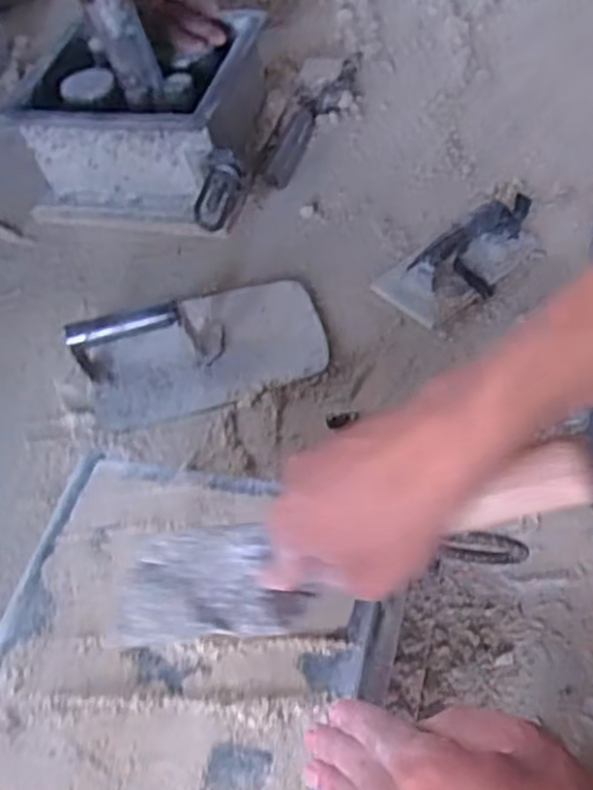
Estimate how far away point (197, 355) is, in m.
0.658
